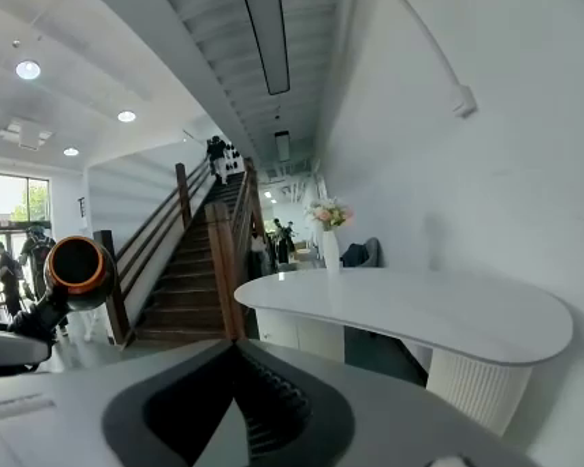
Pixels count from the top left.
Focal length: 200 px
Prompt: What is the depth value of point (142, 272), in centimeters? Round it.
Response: Around 209 centimeters.

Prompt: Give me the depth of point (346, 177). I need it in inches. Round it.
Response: Close to 93 inches.

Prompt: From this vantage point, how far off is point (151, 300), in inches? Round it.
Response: About 83 inches.

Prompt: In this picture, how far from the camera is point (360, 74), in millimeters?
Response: 1303 millimeters.

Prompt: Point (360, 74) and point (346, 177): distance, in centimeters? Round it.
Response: My estimate is 116 centimeters.

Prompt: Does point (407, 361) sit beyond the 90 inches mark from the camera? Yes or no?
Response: no

